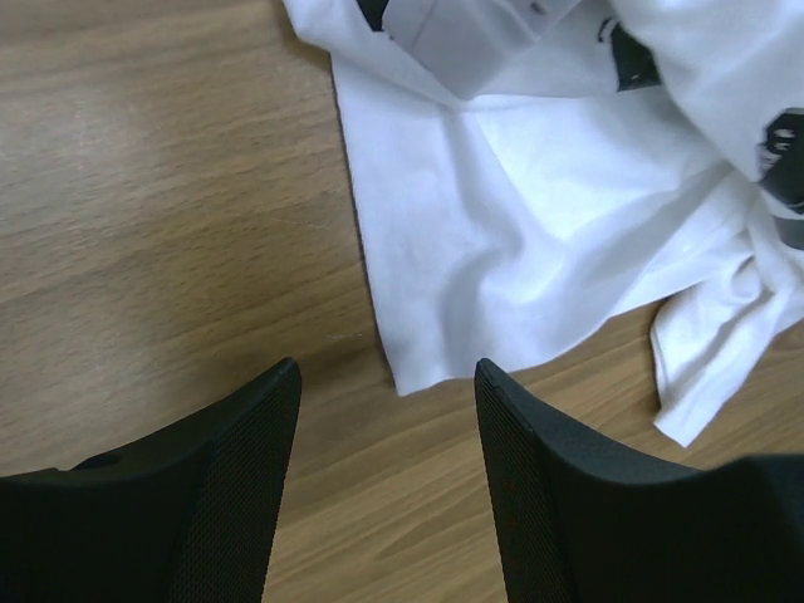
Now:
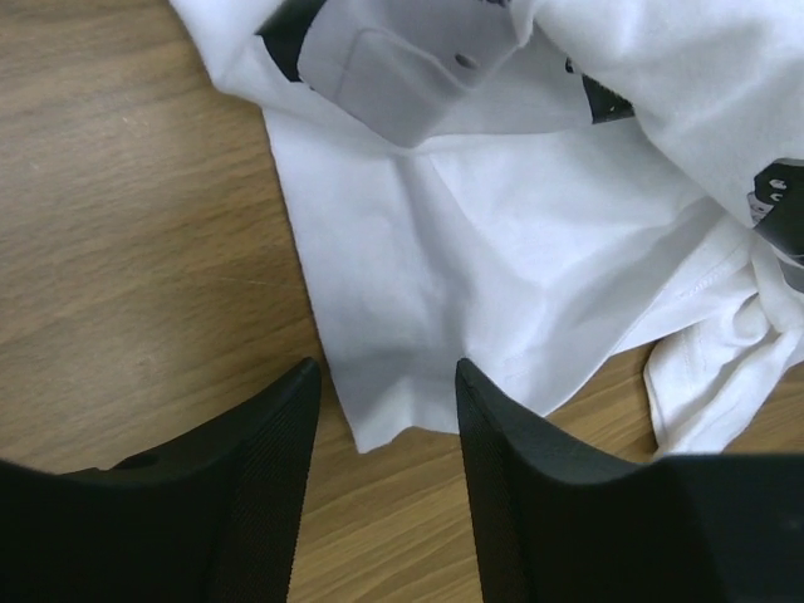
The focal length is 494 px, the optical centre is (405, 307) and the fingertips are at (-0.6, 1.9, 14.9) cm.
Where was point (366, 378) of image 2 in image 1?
[408, 322]
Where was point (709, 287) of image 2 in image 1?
[708, 249]
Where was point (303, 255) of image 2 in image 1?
[359, 202]
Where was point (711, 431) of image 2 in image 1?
[710, 389]
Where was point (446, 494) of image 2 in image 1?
[472, 444]
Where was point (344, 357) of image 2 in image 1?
[389, 300]
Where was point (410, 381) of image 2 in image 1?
[445, 329]
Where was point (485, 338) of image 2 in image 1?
[514, 287]
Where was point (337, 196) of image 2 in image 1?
[392, 148]
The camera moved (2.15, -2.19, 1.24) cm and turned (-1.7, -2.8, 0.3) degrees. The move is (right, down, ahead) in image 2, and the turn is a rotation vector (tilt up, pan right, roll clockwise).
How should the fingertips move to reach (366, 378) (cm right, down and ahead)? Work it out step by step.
Match in image 1: (408, 322)
Lens distortion: small
Without the rotation = (408, 322) rotated by (1.7, 2.8, -0.3) degrees = (432, 307)
Parallax in y = 307 - 378 = -71 px
Pixels from centre = 307 - 307 = 0 px
Depth = (focal length * move down - pixels from centre * move ahead) / parallax = (494 * (-2.19) - 0 * 1.24) / (-71) = (-1081.86 - 0) / (-71) = -1081.86 / (-71) = 15.2 cm
Right of the camera = (x - centre x) * depth / focal length = (366 - 405) * 15.2 / 494 = -1.2 cm
Down from the camera = (y - centre y) * depth / focal length = (378 - 307) * 15.2 / 494 = 2.2 cm
Offset = (right, down, depth) - fingertips = (-1.2, 2.2, 15.2) - (-0.6, 1.9, 14.9) = (-0.6, 0.3, 0.3) cm
If I closed now, would that point be between the fingertips? yes
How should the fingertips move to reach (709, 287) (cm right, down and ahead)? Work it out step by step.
Match in image 1: (708, 249)
Lens distortion: small
Without the rotation = (708, 249) rotated by (1.7, 2.8, -0.3) degrees = (743, 230)
Parallax in y = 230 - 287 = -57 px
Pixels from centre = 230 - 307 = -77 px
Depth = (focal length * move down - pixels from centre * move ahead) / parallax = (494 * (-2.19) - (-77) * 1.24) / (-57) = (-1081.86 - (-95.48)) / (-57) = -986.38 / (-57) = 17.3 cm
Right of the camera: about 10.8 cm
Down from the camera: about -0.7 cm
Offset = (right, down, depth) - fingertips = (10.8, -0.7, 17.3) - (-0.6, 1.9, 14.9) = (11.4, -2.6, 2.4) cm
If I closed now, would that point be between the fingertips? no
